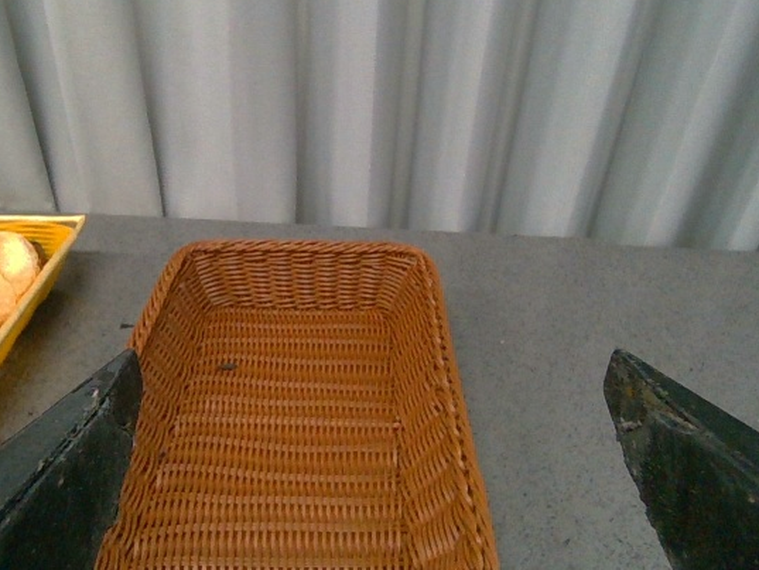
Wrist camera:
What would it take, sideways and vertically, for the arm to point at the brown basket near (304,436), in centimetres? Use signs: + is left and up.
(+1.7, -26.4)

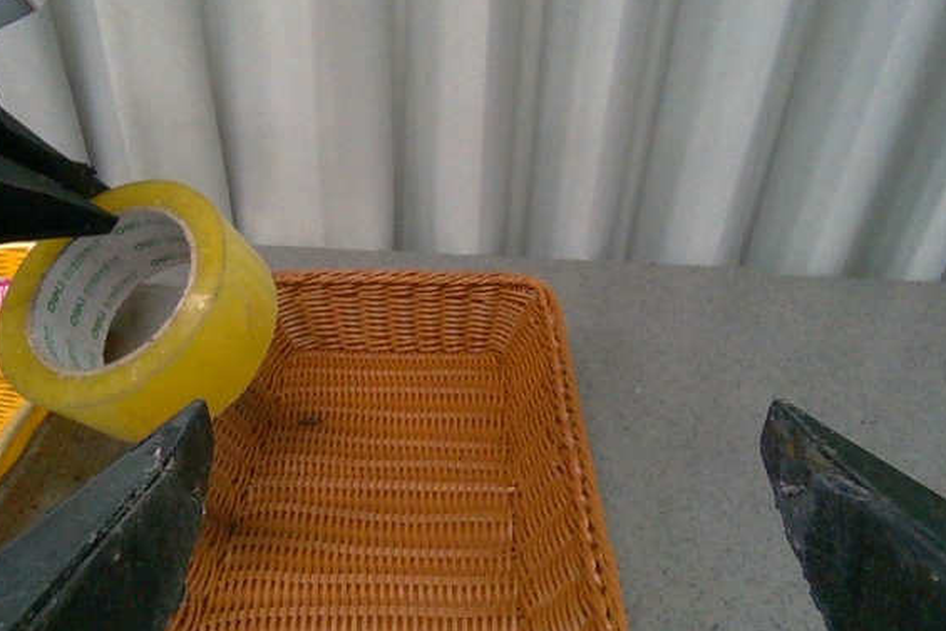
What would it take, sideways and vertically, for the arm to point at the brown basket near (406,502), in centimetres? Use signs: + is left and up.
(+1.7, -26.3)

